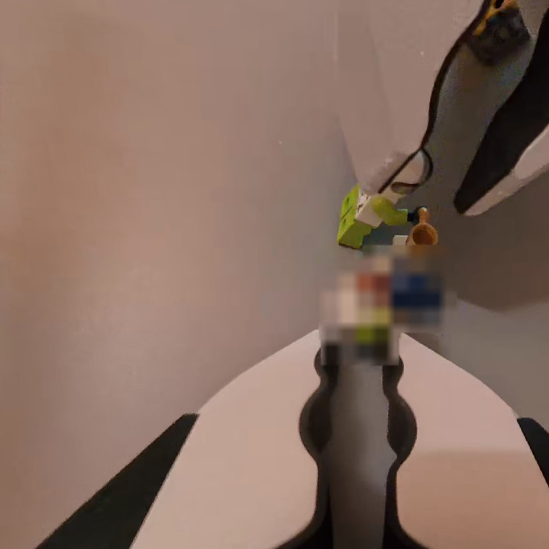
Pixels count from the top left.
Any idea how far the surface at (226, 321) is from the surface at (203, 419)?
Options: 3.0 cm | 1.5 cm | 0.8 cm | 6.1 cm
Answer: 6.1 cm
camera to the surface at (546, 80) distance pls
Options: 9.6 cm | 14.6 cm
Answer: 9.6 cm
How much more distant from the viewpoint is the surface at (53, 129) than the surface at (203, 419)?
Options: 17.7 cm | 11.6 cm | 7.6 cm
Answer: 7.6 cm
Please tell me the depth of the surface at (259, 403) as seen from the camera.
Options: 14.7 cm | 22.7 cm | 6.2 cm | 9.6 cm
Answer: 9.6 cm
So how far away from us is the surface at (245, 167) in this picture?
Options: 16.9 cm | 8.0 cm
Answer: 16.9 cm
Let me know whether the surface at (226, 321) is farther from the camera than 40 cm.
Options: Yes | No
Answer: No
